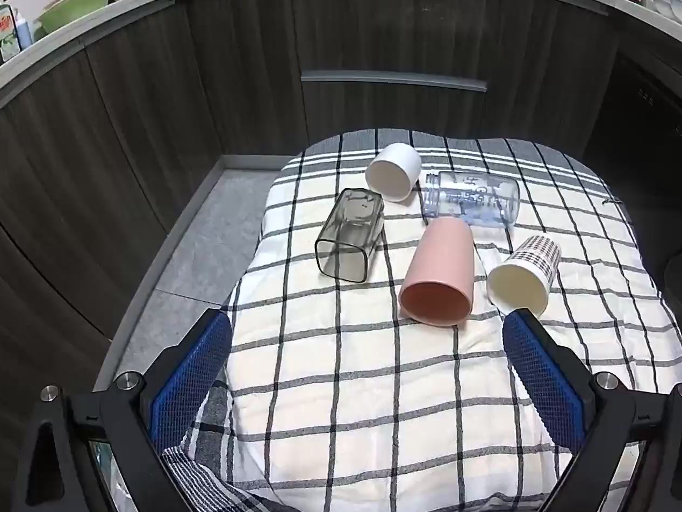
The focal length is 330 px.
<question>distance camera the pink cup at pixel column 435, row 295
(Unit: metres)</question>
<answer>Roughly 0.345 m.</answer>
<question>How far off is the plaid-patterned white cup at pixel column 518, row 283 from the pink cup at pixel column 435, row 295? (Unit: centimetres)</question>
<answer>That's roughly 9.2 cm.</answer>
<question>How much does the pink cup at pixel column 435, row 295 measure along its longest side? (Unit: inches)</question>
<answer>Approximately 4.8 in.</answer>
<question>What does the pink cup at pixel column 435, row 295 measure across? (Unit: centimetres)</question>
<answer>I'd say 6.5 cm.</answer>
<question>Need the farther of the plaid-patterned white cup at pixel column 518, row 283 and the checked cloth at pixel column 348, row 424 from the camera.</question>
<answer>My answer is the plaid-patterned white cup.</answer>
